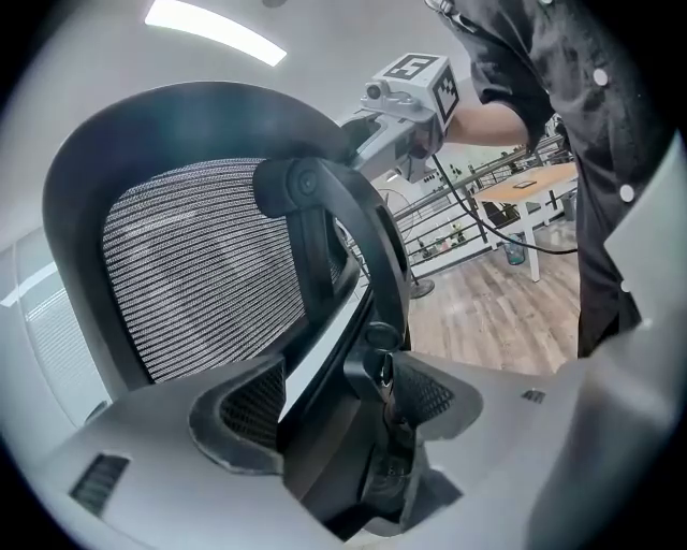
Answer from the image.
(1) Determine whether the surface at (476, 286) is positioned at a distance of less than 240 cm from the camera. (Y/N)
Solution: Y
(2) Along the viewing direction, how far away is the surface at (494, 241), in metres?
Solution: ~1.512 m
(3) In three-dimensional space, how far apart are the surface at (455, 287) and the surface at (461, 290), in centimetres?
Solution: ~9.5 cm
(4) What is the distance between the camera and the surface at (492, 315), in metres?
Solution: ~0.925 m
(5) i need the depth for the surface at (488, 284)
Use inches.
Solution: ~47.2 in
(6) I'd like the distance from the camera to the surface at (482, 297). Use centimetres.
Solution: ~112.9 cm
